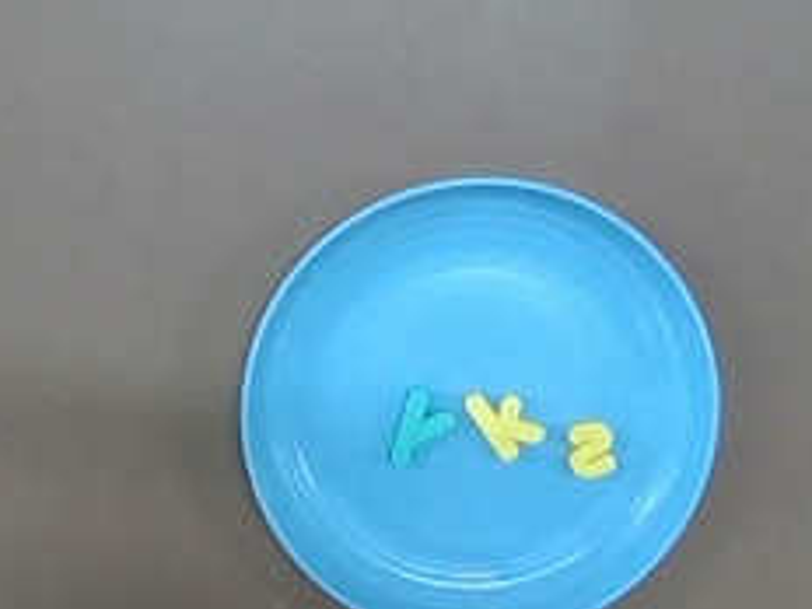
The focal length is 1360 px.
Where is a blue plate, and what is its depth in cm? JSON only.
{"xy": [484, 390], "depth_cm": 58.2}
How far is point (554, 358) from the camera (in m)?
0.579
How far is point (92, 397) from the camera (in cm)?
58.8
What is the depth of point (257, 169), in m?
0.570
